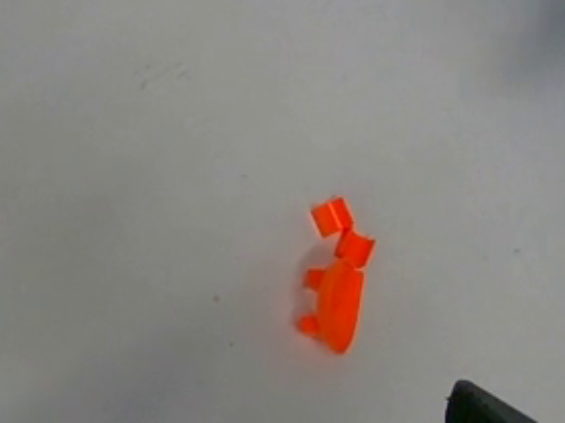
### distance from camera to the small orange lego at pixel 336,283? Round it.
16 inches

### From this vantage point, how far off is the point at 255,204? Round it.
16 inches

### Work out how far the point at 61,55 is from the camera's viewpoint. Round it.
15 inches

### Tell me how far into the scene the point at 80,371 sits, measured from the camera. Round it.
14 inches

